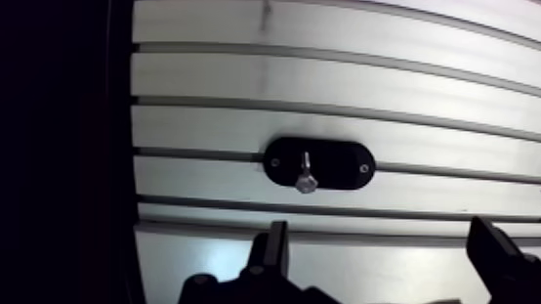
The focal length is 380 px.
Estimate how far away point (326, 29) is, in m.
0.308
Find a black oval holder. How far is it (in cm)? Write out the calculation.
Position in the image: (343, 162)
Edges: (264, 159), (375, 167)
Apparent size = sqrt((375 - 264)^2 + (167 - 159)^2) = 111 px
True size ≈ 10.3 cm
Distance = focal length * true size / apparent size = 380 * 10.3 / 111 = 35.3 cm
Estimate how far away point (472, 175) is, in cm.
37.5
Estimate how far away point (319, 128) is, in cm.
34.2
